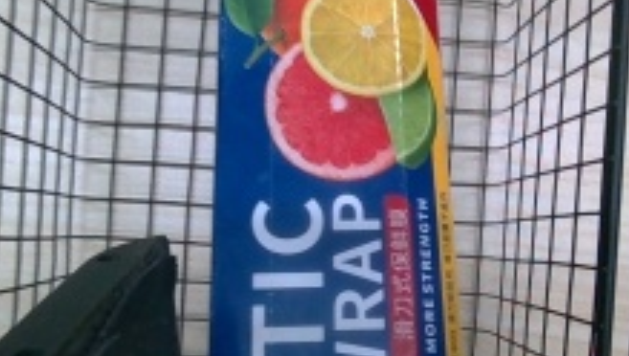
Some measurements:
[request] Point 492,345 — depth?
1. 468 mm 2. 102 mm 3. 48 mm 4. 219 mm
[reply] 4
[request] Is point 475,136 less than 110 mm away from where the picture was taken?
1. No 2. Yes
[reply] 1
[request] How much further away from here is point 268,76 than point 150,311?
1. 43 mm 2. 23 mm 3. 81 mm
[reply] 1
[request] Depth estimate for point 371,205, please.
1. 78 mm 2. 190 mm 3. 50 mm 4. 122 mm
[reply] 4
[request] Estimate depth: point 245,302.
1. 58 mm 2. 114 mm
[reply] 2
